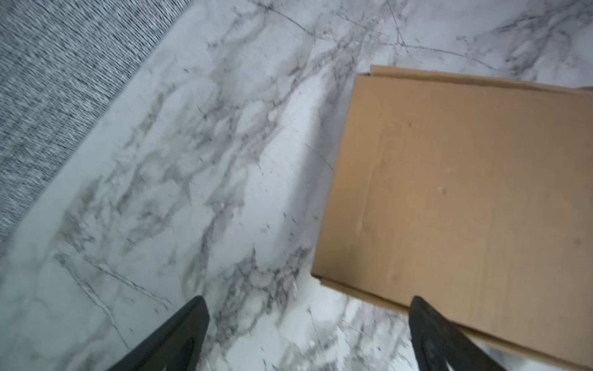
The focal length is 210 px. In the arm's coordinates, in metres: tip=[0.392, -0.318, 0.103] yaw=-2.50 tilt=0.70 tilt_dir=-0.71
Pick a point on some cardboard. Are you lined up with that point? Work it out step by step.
Cardboard: at (458, 217)
Going straight down, the gripper lands at: (321, 274)
Gap right in the picture ≈ 0.087 m
Gap up in the picture ≈ 0.040 m
Picture right, in the arm's axes = (cos(yaw), sin(yaw)) = (cos(-2.50), sin(-2.50)) = (-0.801, -0.598)
Picture up, in the arm's axes = (-sin(yaw), cos(yaw)) = (0.598, -0.801)
Move = gap right * picture right + gap up * picture up = 0.087 * (-0.801, -0.598) + 0.040 * (0.598, -0.801) = (-0.046, -0.084) m
Goal = tip + move = (0.392, -0.318) + (-0.046, -0.084) = (0.346, -0.402) m
Length of the move = sqrt((-0.046)^2 + (-0.084)^2) = 0.096 m
Lined up (within 0.02 m)? 0.096 >= 0.02, so no
